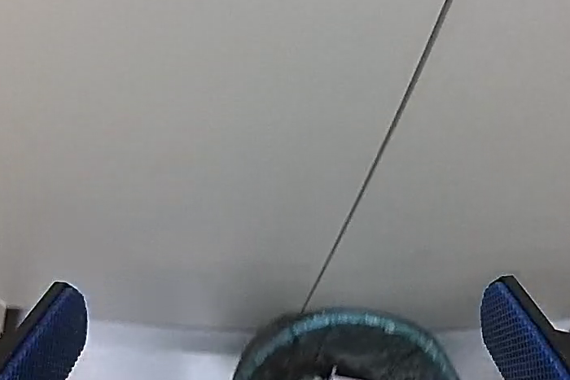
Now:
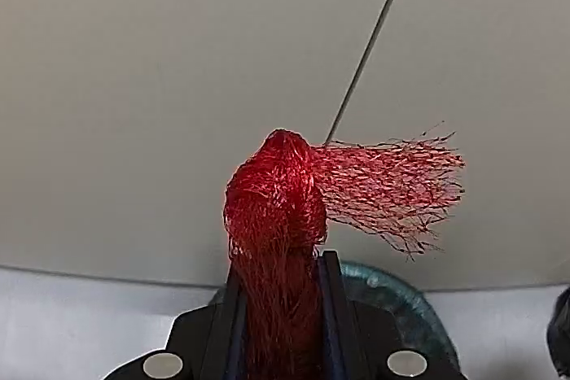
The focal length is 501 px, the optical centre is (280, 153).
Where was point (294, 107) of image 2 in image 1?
[315, 203]
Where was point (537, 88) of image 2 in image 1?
[521, 180]
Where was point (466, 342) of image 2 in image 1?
[481, 373]
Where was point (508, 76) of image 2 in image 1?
[494, 174]
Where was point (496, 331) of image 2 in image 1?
hidden
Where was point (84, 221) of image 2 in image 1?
[134, 281]
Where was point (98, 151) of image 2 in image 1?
[151, 232]
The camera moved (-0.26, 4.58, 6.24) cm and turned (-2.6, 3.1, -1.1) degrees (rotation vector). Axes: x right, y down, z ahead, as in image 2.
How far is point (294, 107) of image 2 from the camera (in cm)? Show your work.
In image 1: (315, 203)
Lens distortion: small
Without the rotation = (315, 203) rotated by (2.6, -3.1, 1.1) degrees = (287, 180)
Disparity in y = 180 - 107 = 73 px
Pixels from centre = 180 - 153 = 27 px
Depth = (focal length * move down - pixels from centre * move ahead) / disparity = (501 * 4.58 - 27 * 6.24) / 73 = (2294.58 - 168.48) / 73 = 2126.1 / 73 = 29.1 cm
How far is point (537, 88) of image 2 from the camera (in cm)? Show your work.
In image 1: (521, 180)
Lens distortion: too large to triangulate
Depth ≈ 26.8 cm
